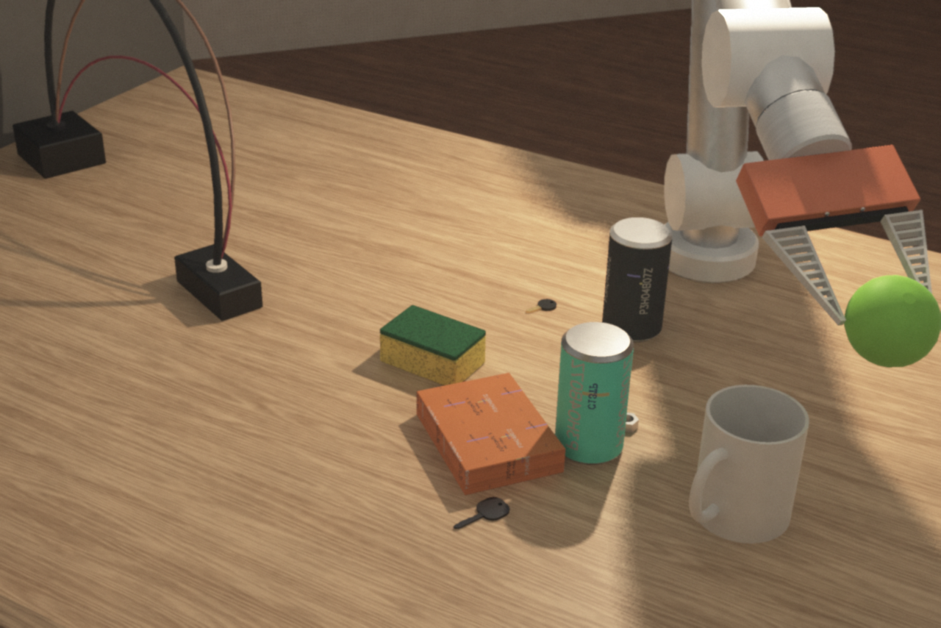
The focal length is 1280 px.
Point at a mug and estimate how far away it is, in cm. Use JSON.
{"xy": [748, 471], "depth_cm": 107.9}
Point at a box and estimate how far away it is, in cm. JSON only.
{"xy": [489, 433], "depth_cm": 119.8}
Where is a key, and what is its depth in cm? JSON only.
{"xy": [487, 511], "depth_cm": 114.3}
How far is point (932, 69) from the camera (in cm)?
387.4
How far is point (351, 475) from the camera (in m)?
1.187
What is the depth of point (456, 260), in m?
1.540
